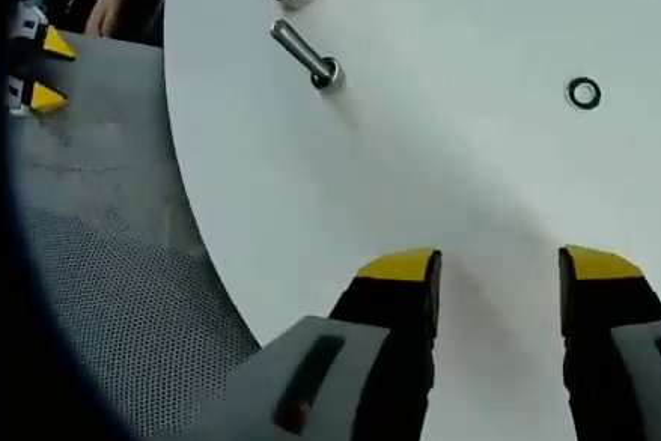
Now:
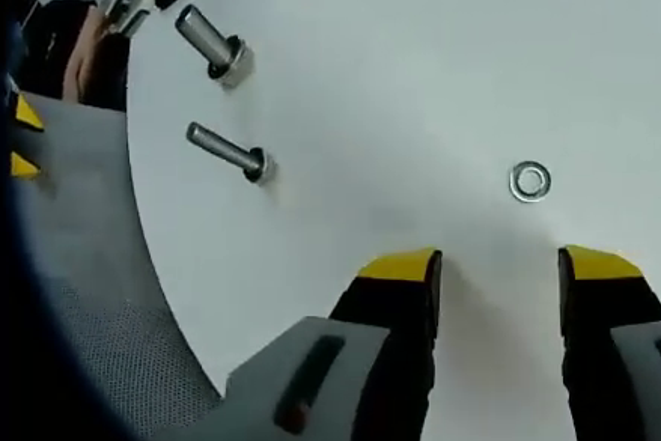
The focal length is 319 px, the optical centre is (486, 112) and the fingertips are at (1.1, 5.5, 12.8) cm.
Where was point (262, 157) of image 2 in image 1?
[334, 66]
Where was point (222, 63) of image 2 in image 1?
out of view
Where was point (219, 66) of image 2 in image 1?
out of view
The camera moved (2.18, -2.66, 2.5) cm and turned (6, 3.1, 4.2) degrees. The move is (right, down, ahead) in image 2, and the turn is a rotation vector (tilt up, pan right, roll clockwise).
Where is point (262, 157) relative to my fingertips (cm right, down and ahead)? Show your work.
Same point in image 1: (334, 66)
Lens distortion: too large to triangulate
Depth by eye ≈ 13.9 cm
Right of the camera ≈ -12.0 cm
Down from the camera ≈ 2.4 cm
Offset = (right, down, depth) - fingertips = (-12.0, 2.4, 13.9) - (1.1, 5.5, 12.8) = (-13.1, -3.1, 1.1) cm
Is that point where the fingertips would close? no
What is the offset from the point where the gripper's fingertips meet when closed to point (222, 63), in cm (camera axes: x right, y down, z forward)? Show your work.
Same point in image 1: out of view, so can't triangulate
Depth by eye ≈ 15.7 cm
Right of the camera ≈ -17.8 cm
Down from the camera ≈ -3.2 cm
Offset = (right, down, depth) - fingertips = (-17.8, -3.2, 15.7) - (1.1, 5.5, 12.8) = (-18.9, -8.7, 2.9) cm
Is that point where the fingertips would close? no
